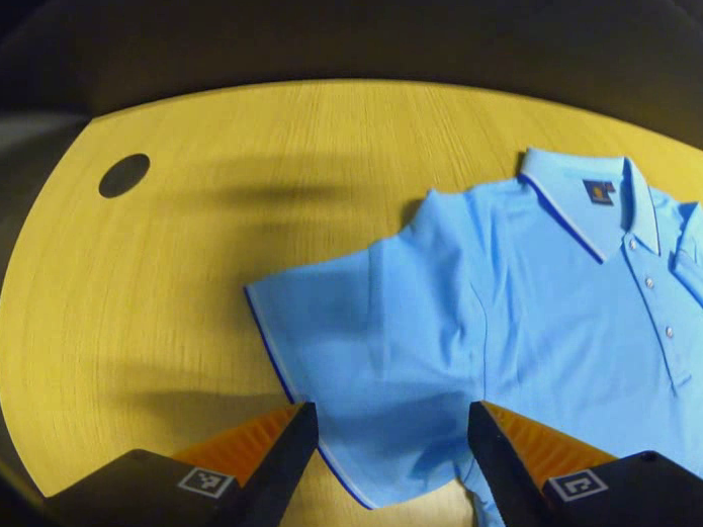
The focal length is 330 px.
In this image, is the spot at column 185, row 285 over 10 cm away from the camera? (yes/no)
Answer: yes
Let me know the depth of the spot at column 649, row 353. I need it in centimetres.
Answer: 15.2 cm
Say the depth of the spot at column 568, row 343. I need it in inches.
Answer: 6.5 in
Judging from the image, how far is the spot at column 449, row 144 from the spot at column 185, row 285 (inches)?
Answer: 9.5 in
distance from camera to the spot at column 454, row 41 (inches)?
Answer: 8.8 in
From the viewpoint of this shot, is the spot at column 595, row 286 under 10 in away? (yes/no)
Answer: yes
